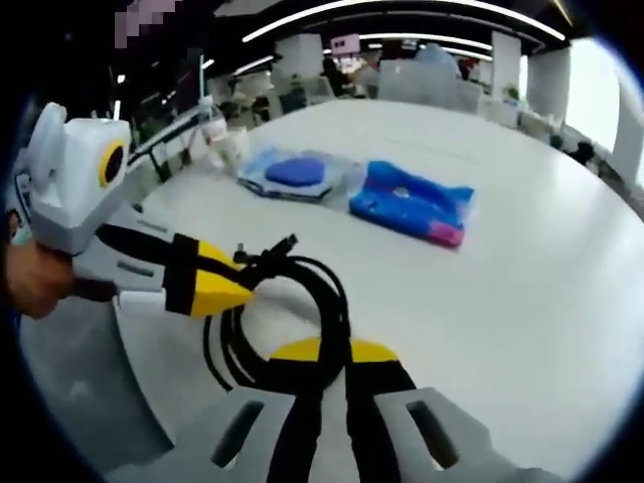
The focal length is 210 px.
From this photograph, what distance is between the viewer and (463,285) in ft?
0.53

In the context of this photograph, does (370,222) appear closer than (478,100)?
Yes

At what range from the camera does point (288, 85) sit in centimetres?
260.4

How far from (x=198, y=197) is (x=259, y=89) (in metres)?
5.54

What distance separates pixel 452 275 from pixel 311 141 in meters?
0.42

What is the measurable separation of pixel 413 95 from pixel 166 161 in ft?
6.00

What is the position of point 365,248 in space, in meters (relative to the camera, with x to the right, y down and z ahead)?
(0.033, 0.003, 0.207)

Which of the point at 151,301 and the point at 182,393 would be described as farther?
the point at 151,301

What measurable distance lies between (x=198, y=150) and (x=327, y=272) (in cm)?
189.3

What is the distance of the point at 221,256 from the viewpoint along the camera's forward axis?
15.2 centimetres

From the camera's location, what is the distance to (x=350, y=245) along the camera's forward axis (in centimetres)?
21.2

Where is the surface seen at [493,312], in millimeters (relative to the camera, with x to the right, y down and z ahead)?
(139, 58, 137)

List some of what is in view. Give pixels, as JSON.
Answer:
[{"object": "cable", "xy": [292, 322]}]

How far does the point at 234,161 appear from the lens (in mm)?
362

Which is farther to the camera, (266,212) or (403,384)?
(266,212)

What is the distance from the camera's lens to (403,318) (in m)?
0.15

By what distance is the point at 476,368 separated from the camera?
11.0 centimetres

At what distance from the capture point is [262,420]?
0.150ft
